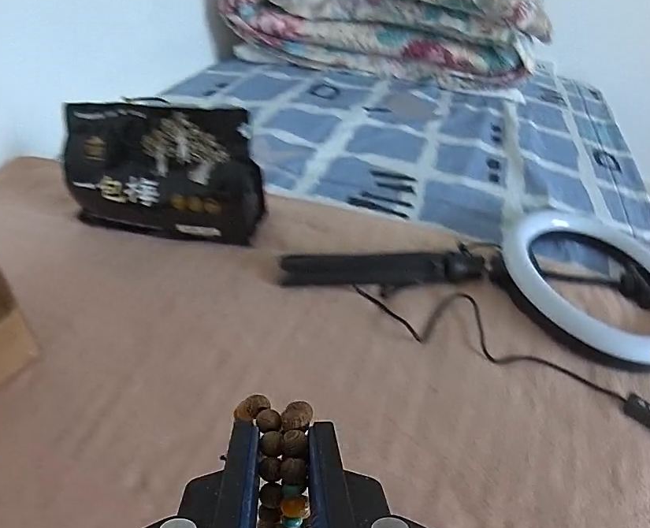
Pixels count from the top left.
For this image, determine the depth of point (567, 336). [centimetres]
42.7

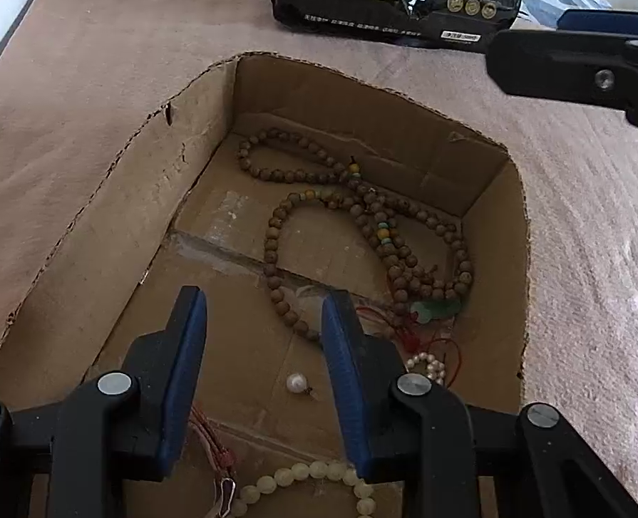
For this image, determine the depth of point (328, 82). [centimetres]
21.5

